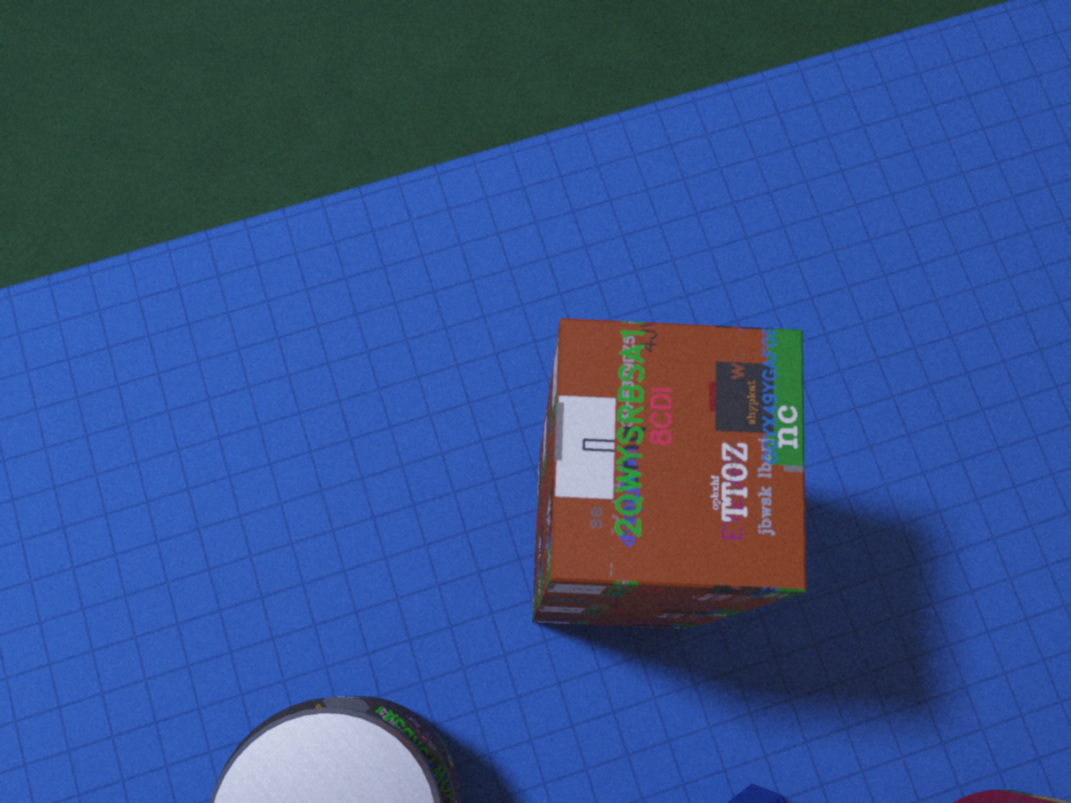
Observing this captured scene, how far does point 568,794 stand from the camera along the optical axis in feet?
1.633

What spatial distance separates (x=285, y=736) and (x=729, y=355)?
0.207m

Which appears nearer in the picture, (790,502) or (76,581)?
(790,502)

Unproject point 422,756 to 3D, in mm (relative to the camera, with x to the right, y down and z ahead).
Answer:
(-40, 125, 416)

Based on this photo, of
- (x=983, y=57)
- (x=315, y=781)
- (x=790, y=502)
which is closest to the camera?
(x=790, y=502)

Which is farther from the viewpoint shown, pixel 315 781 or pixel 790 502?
pixel 315 781

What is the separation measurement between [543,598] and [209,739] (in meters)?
0.204

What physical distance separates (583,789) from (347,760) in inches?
5.17

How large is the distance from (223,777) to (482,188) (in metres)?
0.291

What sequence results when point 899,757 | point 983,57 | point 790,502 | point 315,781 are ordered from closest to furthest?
point 790,502, point 315,781, point 899,757, point 983,57

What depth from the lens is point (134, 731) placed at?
0.499m

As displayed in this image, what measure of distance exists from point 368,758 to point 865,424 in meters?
0.272

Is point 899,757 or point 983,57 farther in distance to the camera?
point 983,57

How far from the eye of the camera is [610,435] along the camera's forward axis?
32.4 cm

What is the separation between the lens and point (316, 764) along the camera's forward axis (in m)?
0.406

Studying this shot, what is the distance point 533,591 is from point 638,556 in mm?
208

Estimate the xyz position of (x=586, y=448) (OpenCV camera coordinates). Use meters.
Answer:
(0.014, 0.013, 0.323)

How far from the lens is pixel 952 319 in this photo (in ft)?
1.812

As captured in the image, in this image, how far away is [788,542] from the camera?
0.318 meters

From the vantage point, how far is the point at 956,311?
0.553m

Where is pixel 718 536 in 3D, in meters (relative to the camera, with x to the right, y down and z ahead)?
(0.049, 0.036, 0.318)

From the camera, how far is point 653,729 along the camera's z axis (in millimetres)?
505

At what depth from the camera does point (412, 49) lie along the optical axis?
4.939 ft
